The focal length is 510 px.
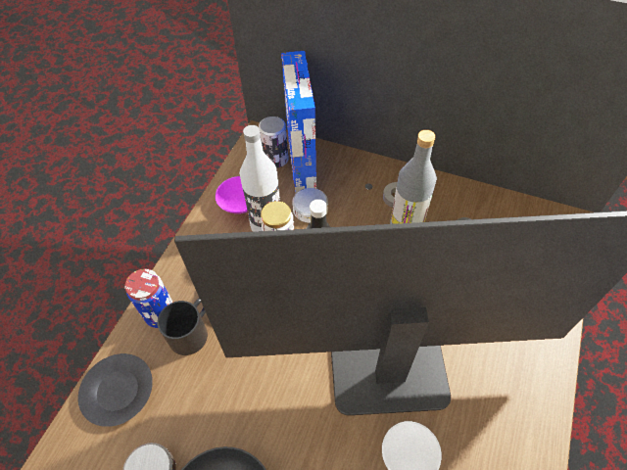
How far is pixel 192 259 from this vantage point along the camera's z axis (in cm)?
62.3

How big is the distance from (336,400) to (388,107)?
26.29 inches

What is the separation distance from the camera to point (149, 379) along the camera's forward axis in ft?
3.216

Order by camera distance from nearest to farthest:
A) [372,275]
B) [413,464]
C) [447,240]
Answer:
[447,240]
[372,275]
[413,464]

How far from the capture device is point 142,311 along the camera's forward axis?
0.991 m

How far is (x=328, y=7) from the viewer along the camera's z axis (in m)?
1.040

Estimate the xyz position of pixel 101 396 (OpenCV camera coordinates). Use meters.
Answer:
(-0.408, 0.310, 0.974)

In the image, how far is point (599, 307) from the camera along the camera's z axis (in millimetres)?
1934

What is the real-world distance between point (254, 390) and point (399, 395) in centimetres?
27.7

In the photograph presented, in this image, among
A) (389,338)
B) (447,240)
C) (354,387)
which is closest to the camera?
(447,240)

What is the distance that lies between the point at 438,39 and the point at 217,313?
68.6 cm

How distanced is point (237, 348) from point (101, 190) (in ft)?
5.660

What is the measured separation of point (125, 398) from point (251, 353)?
0.286m

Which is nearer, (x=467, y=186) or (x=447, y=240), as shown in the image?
(x=447, y=240)

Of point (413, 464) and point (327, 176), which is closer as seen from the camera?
point (413, 464)

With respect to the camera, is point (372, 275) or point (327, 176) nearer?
point (372, 275)

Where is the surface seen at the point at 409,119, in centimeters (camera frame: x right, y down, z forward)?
(22.7, -27.1, 119.2)

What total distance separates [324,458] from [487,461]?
0.288m

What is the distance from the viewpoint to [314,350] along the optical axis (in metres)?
0.885

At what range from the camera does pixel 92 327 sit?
1929mm

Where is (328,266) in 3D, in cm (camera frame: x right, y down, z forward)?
(2.0, 4.1, 65.4)

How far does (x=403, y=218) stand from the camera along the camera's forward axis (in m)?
1.097

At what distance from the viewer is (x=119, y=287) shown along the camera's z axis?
6.644ft
